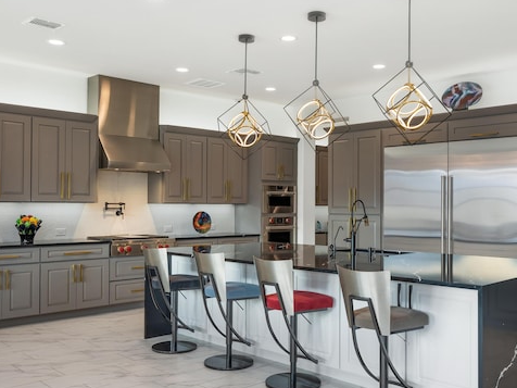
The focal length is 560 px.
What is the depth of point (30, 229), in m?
5.971
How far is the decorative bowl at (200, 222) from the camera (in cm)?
779.3
